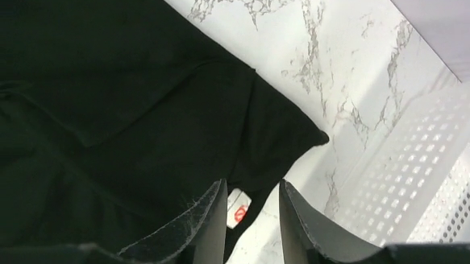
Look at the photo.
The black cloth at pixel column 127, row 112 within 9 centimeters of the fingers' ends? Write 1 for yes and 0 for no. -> 0
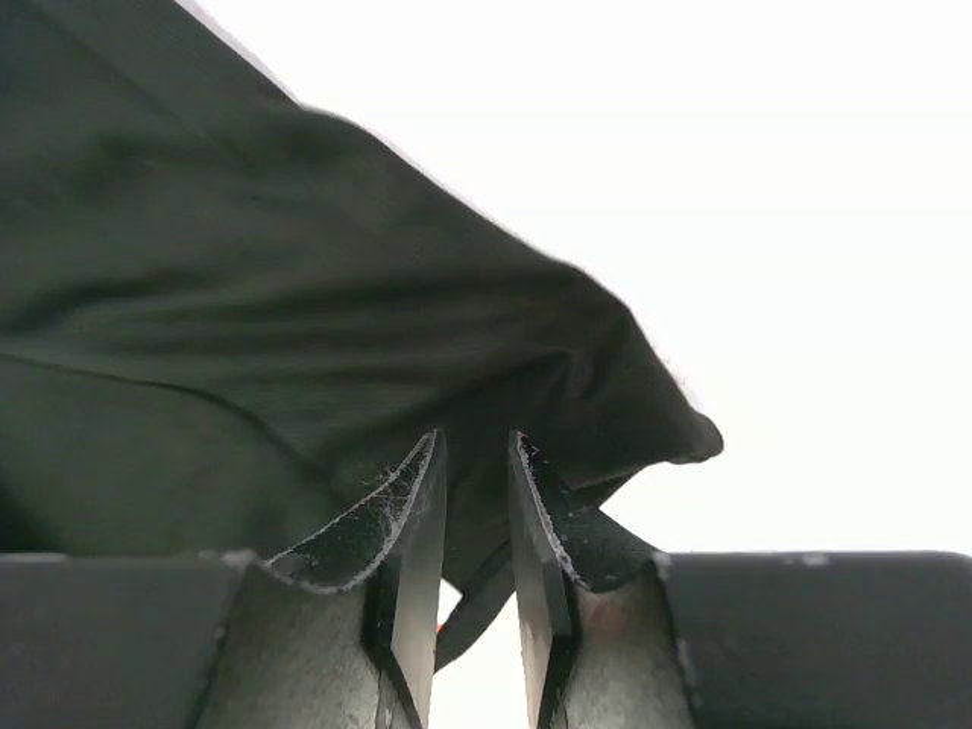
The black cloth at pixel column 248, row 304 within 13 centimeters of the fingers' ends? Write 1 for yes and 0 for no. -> 1
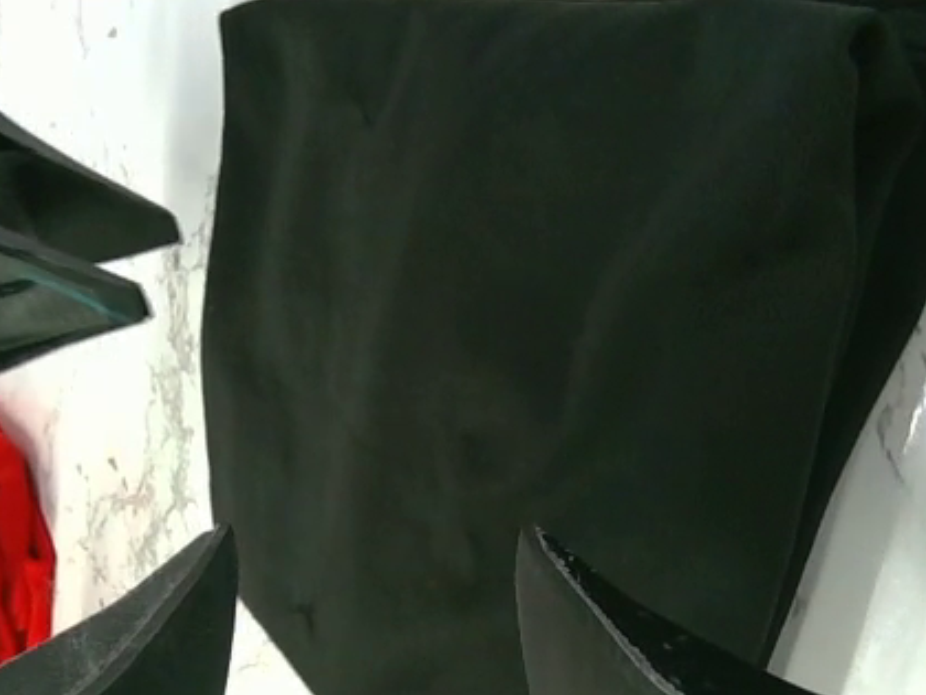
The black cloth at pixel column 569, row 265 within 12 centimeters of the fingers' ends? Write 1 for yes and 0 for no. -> 1
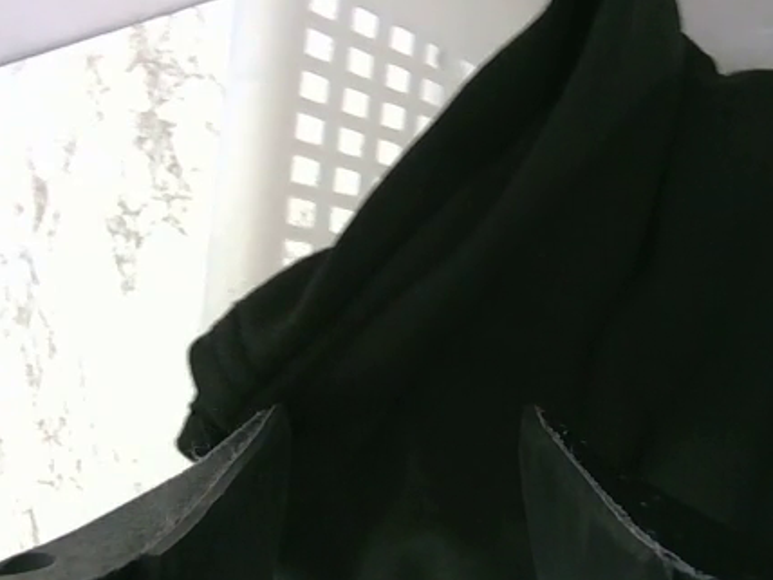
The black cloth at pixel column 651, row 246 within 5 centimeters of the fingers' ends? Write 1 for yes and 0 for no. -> 0
